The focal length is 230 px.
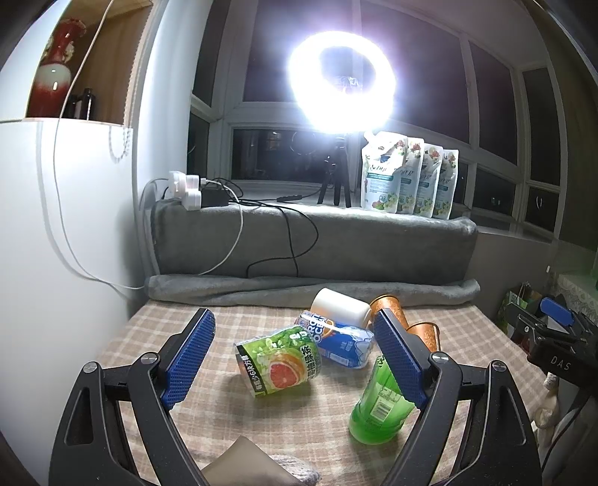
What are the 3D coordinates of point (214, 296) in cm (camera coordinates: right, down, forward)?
(-16.9, 10.1, 46.1)

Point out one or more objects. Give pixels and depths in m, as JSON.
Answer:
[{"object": "blue bottle", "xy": [336, 342], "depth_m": 0.314}, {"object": "green bottle", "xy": [378, 407], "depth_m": 0.178}, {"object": "grapefruit-label bottle", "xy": [278, 360], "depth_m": 0.253}]

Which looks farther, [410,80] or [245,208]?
[410,80]

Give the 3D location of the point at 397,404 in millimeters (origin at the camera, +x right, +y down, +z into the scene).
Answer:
(98, 148, 166)

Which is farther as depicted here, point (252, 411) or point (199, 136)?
point (199, 136)

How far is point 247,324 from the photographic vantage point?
416 millimetres

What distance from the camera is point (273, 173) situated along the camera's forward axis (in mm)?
1224

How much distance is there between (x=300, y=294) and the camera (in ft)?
1.556

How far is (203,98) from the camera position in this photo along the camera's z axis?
920 millimetres

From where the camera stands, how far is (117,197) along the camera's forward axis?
378mm

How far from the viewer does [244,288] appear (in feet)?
1.559

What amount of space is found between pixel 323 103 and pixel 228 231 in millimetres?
384

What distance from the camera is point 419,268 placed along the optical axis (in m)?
0.513

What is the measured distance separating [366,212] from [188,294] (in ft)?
1.395

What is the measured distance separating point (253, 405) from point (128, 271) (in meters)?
0.414

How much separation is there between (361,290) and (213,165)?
98.1 centimetres

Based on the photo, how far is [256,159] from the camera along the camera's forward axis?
118.8 centimetres

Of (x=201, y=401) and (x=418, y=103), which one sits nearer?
(x=201, y=401)
